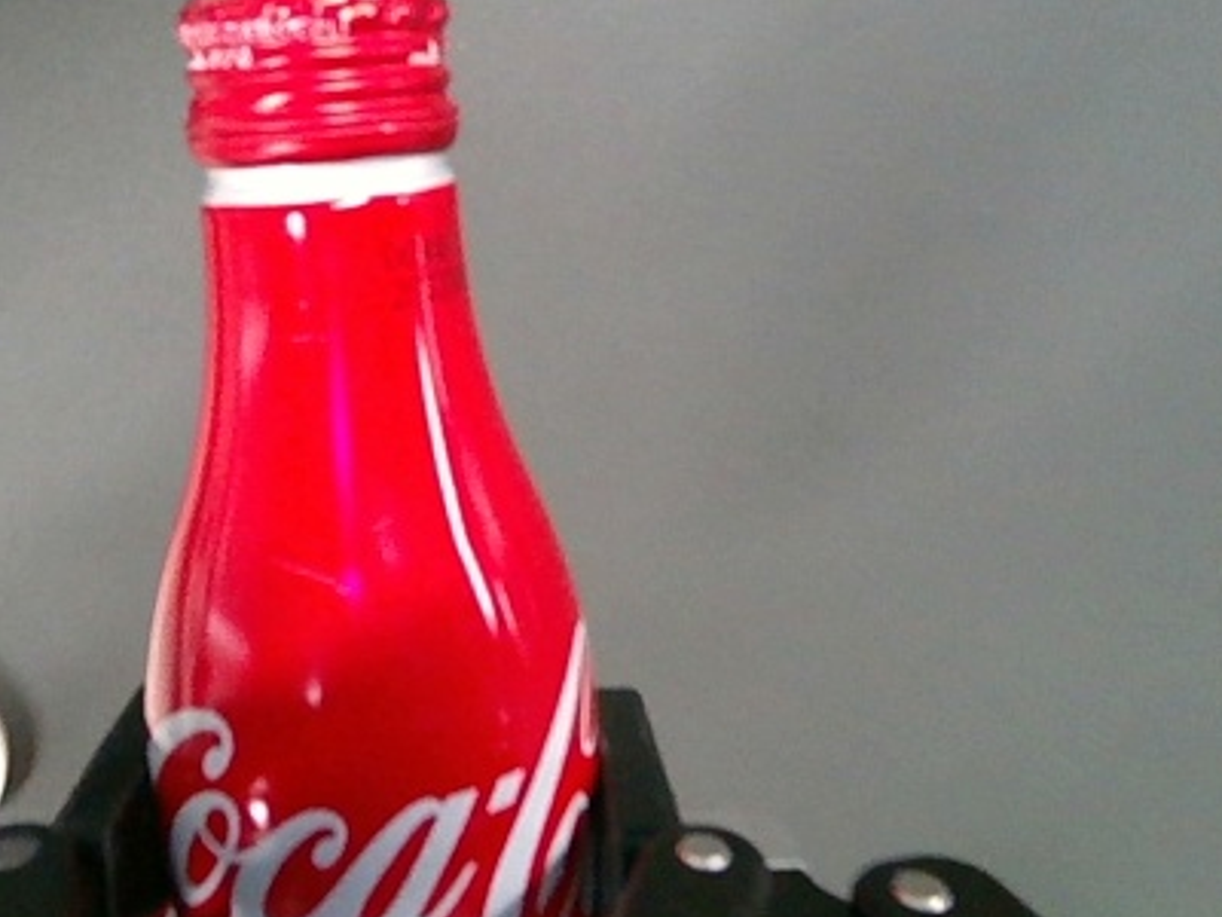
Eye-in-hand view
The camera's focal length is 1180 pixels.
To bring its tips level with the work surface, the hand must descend 0.256 m.
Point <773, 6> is 0.000 m above the work surface.
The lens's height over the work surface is 0.400 m.
